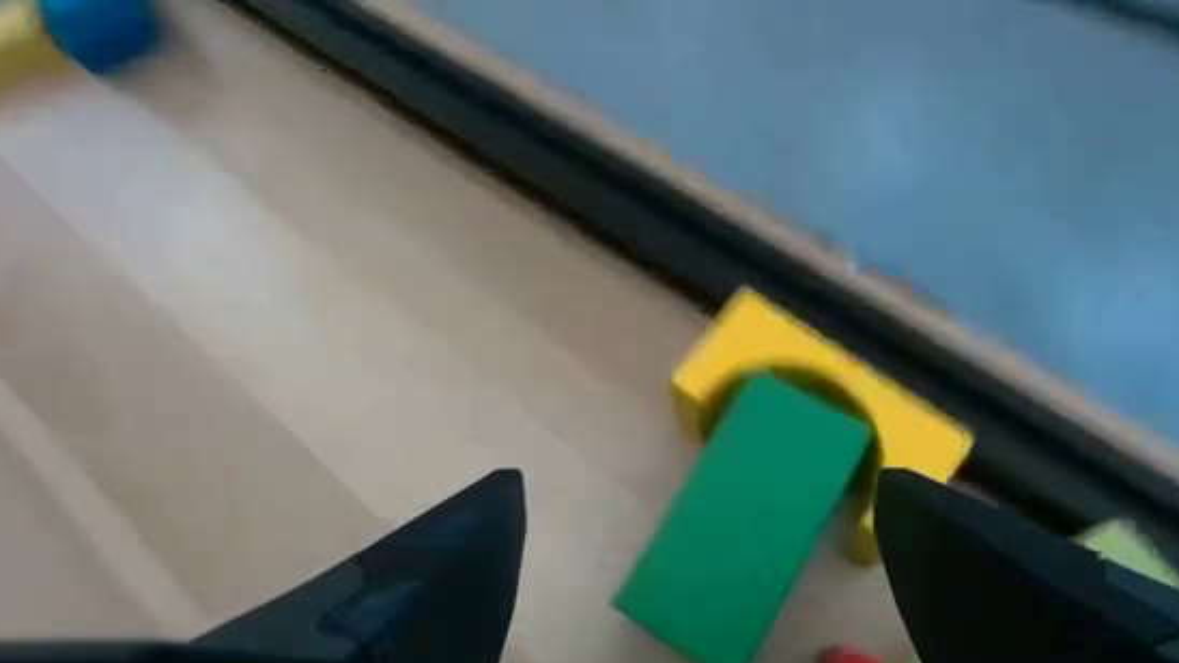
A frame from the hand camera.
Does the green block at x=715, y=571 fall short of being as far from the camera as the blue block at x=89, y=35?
Yes.
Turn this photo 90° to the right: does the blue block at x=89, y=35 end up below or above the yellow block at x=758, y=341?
Above.
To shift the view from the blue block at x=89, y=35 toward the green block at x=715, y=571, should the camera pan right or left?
Right.
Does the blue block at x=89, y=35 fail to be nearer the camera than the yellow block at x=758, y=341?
Yes.
